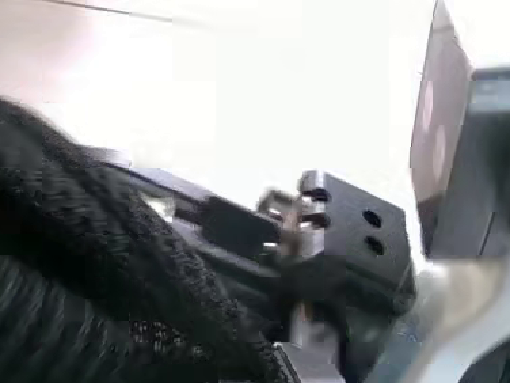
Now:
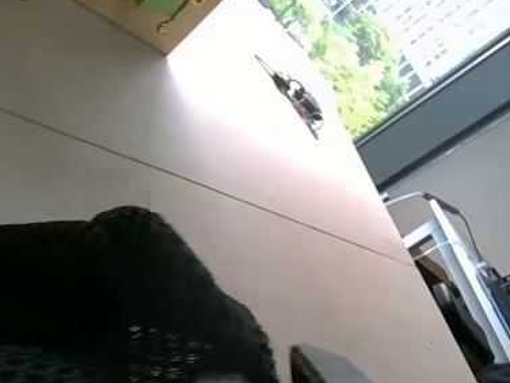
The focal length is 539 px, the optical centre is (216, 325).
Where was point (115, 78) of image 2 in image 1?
out of view
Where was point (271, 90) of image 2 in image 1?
out of view
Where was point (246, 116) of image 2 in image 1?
out of view
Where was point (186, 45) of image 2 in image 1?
out of view
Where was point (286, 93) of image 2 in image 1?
out of view
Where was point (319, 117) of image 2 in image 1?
out of view
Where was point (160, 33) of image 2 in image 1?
out of view
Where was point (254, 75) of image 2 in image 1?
out of view
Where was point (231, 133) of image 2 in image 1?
out of view
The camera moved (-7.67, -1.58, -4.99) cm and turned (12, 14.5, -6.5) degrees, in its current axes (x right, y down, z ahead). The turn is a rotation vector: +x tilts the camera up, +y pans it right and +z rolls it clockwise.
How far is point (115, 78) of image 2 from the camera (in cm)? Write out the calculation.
Same point in image 1: out of view, so can't triangulate
Depth ≈ 30.7 cm
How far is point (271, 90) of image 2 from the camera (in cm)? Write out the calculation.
Same point in image 1: out of view, so can't triangulate
Depth ≈ 55.2 cm
